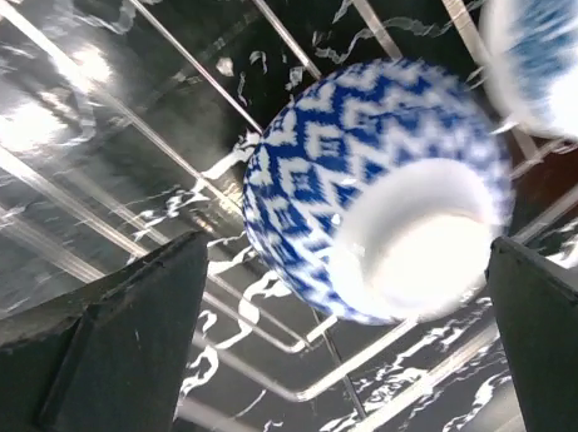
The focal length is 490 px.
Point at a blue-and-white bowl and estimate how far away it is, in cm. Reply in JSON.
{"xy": [320, 178], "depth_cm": 16.8}
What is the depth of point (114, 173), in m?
0.207
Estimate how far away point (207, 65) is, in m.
0.198
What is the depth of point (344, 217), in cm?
16.6
